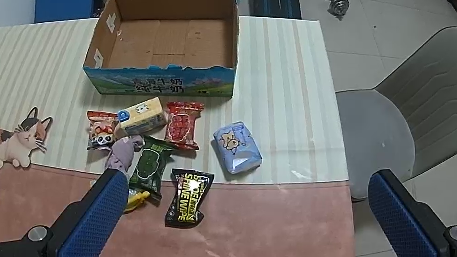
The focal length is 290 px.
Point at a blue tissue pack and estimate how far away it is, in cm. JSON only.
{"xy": [238, 151], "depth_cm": 55.5}
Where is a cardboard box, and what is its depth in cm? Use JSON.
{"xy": [155, 42], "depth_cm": 72.1}
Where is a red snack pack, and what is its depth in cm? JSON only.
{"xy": [181, 114], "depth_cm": 59.9}
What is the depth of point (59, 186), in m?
0.51
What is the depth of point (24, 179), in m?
0.50
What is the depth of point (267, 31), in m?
0.78
